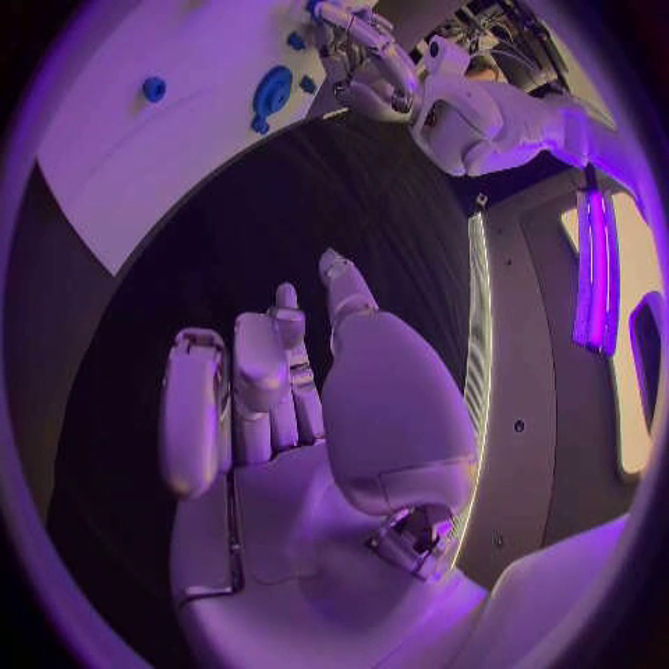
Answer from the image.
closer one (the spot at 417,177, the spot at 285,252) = The spot at 285,252.
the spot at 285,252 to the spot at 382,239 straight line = 1.8 ft.
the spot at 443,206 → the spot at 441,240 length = 1.7 ft.
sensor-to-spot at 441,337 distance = 3.7 ft.
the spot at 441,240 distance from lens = 4.5 ft.
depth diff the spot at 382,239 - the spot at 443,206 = -2.2 ft.
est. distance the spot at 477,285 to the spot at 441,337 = 3.6 ft.
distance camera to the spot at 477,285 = 5.3 ft.
